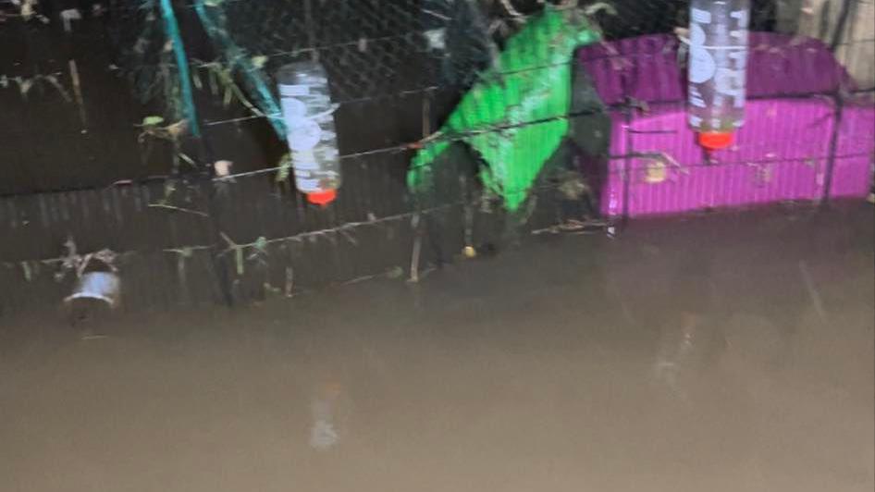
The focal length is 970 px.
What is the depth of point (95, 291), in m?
1.427
